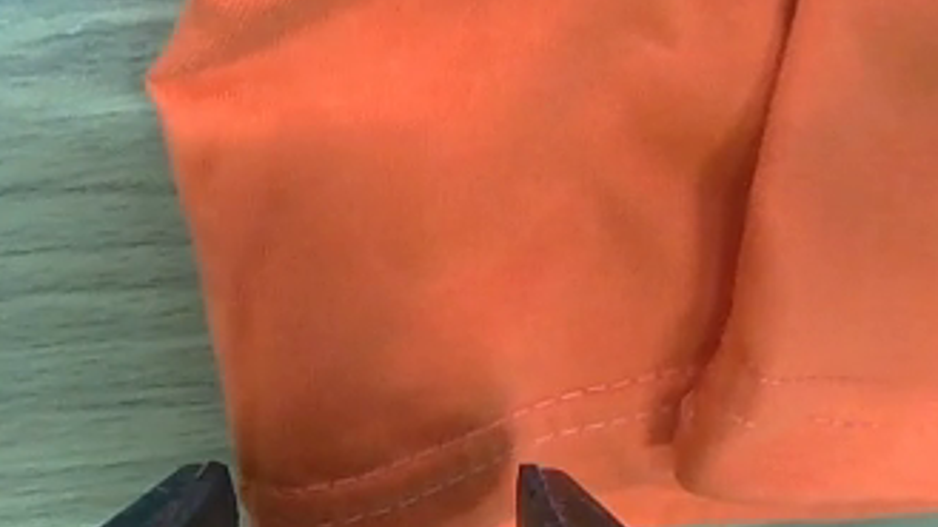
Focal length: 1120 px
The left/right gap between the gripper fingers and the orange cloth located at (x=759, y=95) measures 5.0 cm to the right.
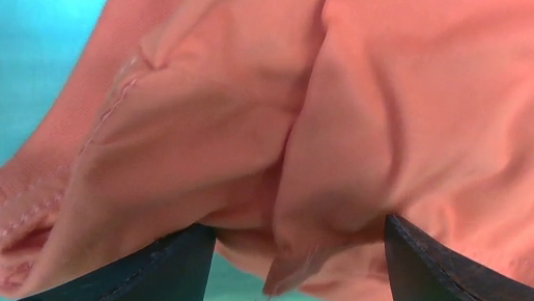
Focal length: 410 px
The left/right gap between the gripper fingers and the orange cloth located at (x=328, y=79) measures 1.0 cm to the right.
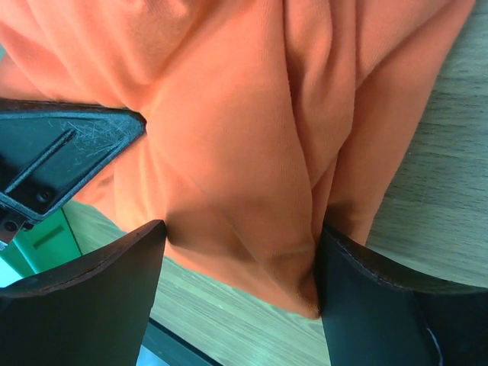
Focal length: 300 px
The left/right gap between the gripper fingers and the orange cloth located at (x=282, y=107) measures 1.7 cm to the right.
